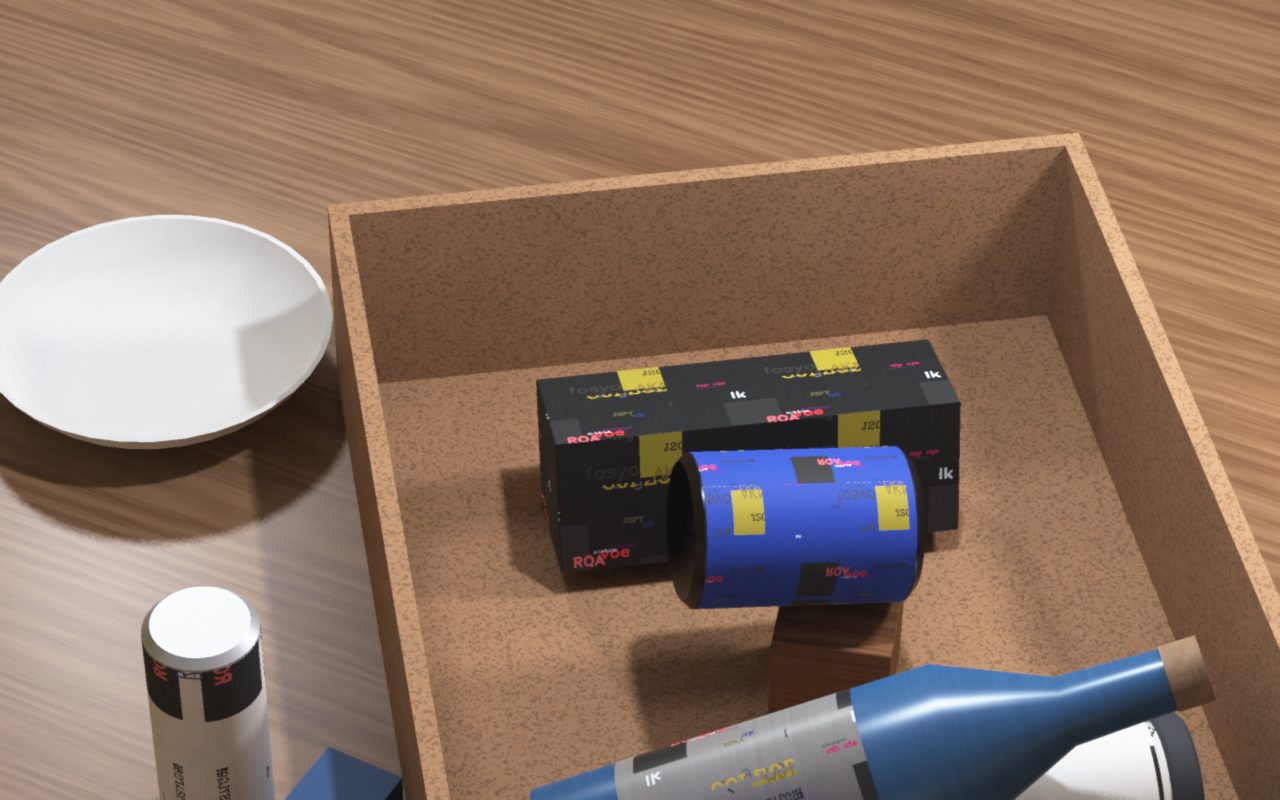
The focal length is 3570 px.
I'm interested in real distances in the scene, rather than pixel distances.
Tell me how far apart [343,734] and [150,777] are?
9.5 cm

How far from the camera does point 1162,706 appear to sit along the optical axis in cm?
155.6

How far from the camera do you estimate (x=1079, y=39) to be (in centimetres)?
216.6

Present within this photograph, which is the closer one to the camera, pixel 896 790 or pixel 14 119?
pixel 896 790

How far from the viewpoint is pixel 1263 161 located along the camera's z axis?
207.6cm

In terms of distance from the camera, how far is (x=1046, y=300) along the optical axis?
1958 mm

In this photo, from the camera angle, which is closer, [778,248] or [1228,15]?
[778,248]

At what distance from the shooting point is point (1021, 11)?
2.187 meters

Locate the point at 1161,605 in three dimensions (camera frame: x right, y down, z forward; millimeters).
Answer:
(262, 103, 1795)

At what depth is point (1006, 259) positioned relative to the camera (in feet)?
6.343

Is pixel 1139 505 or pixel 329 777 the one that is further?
pixel 1139 505

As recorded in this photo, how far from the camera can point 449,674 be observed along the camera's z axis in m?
1.754

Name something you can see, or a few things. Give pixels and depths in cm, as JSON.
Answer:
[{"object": "can", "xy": [795, 527], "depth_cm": 165.4}, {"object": "bottle", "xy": [910, 736], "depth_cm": 154.4}]

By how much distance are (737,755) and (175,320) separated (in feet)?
1.737

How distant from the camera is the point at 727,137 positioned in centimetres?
208.8

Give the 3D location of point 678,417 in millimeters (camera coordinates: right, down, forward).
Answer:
(19, 9, 1772)

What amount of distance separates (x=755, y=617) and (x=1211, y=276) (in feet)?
1.247

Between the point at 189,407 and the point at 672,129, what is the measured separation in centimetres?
36.2
